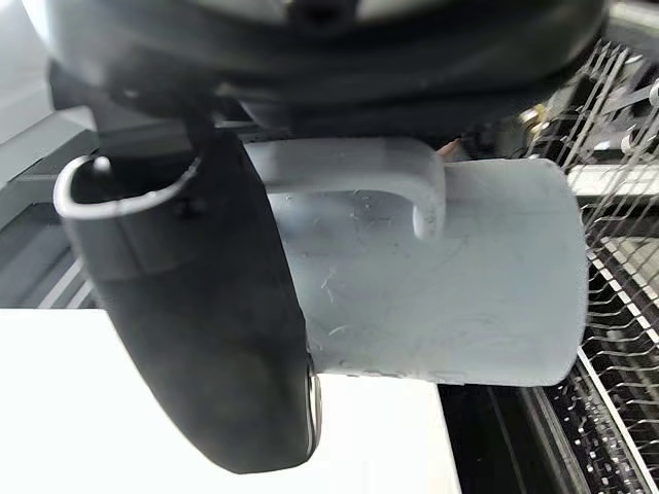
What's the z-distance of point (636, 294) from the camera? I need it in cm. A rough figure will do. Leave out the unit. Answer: 44
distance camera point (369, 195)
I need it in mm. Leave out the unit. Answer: 75
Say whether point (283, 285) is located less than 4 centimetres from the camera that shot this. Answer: no
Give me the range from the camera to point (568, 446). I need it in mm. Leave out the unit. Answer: 331
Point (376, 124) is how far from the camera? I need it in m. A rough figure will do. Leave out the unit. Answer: 0.06
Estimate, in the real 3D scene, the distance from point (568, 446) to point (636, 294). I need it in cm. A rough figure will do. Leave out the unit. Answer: 26
